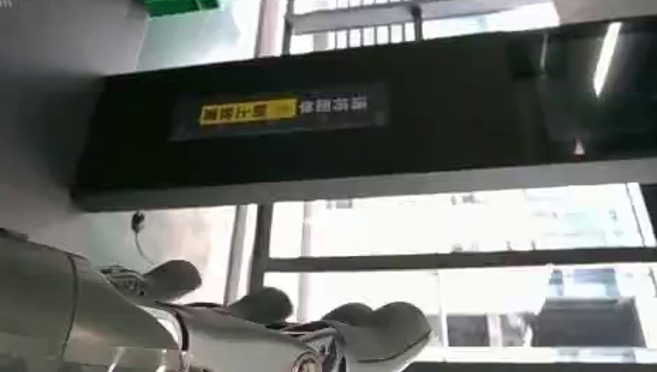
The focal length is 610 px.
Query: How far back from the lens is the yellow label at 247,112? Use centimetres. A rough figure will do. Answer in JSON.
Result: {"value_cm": 57}
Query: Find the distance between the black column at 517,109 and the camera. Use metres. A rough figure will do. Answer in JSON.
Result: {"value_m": 0.52}
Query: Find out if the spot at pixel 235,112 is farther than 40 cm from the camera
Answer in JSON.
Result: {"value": true}
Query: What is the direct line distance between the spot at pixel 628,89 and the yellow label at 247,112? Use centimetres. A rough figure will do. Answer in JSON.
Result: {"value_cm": 32}
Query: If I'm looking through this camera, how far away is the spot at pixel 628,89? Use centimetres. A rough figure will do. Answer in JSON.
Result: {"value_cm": 51}
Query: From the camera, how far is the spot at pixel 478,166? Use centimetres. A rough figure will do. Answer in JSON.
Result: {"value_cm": 50}
